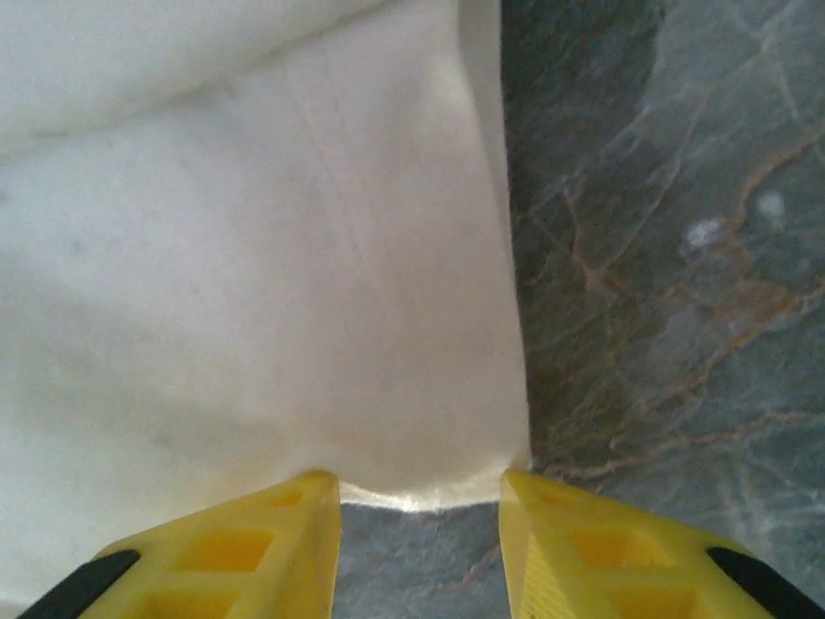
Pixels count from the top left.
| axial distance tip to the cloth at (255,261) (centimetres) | 1 |
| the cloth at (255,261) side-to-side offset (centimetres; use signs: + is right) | -3 |
